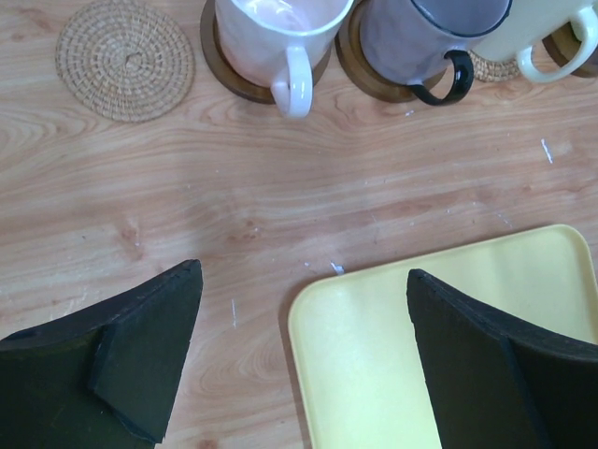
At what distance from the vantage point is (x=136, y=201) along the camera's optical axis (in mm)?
280

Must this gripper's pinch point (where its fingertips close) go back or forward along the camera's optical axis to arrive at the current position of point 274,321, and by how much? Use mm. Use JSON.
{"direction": "forward", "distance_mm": 149}

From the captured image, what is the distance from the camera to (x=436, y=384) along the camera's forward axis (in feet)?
0.371

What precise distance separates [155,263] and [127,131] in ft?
0.344

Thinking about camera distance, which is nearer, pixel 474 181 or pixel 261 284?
pixel 261 284

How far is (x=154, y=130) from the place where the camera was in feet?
0.940

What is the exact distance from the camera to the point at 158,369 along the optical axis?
0.353 ft

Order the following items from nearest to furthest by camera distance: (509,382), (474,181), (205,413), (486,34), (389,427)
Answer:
(509,382)
(486,34)
(205,413)
(389,427)
(474,181)

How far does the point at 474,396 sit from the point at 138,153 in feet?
0.910

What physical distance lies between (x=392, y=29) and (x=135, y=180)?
0.736ft

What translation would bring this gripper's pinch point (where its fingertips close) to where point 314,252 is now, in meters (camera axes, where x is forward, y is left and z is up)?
(0.160, -0.009, -0.002)

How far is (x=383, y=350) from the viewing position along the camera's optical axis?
1.029 feet

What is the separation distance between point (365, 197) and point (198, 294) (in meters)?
0.208

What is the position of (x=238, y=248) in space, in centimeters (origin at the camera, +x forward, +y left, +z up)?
(29.6, 5.3, -1.7)

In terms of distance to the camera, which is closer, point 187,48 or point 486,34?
point 486,34

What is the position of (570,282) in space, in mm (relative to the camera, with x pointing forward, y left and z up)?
(360, -265, -54)

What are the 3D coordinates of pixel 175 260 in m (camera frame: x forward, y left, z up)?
(0.284, 0.101, -0.025)

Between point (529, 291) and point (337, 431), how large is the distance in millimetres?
224

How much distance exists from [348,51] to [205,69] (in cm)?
12.4

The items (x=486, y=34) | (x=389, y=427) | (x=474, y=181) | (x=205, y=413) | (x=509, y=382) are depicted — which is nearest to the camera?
(x=509, y=382)

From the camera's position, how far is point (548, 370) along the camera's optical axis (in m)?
0.062

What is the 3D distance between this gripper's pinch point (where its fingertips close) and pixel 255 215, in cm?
15.9

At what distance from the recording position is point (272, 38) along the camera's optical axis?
22.1 centimetres

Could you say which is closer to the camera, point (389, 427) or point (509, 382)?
point (509, 382)

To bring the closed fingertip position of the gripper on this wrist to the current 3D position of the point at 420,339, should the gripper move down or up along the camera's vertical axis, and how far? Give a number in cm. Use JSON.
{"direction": "down", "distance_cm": 2.1}

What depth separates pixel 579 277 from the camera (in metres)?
0.362

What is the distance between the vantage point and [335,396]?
30.2cm
